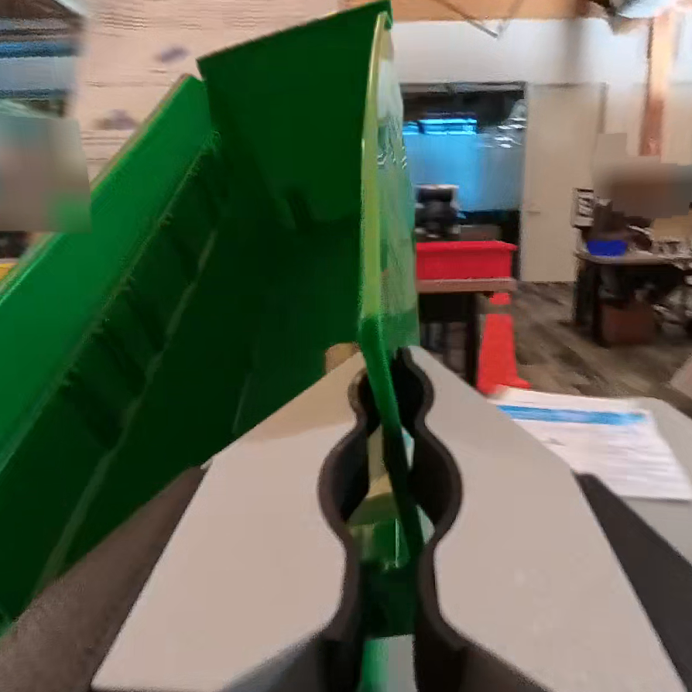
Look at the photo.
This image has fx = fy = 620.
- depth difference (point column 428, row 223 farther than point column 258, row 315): 214.5 centimeters
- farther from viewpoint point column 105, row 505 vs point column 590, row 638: point column 105, row 505
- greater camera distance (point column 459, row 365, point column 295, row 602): point column 459, row 365
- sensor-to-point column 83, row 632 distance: 7.0 centimeters
